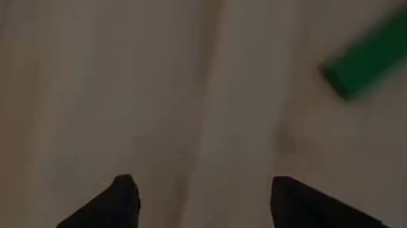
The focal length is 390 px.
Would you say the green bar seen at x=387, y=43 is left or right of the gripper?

Right

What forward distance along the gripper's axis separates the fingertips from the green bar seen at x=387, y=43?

Approx. 0.128m

